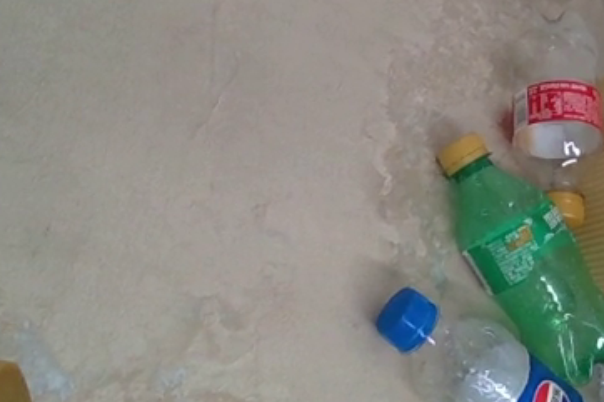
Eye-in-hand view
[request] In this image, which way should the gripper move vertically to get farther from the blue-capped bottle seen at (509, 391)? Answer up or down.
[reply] up
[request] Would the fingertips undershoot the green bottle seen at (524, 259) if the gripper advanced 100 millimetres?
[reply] Yes.
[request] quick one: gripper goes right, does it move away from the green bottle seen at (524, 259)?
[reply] No.
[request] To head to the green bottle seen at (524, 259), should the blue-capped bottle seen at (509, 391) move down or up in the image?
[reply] up
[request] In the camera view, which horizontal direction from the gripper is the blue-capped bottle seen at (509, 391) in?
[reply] right
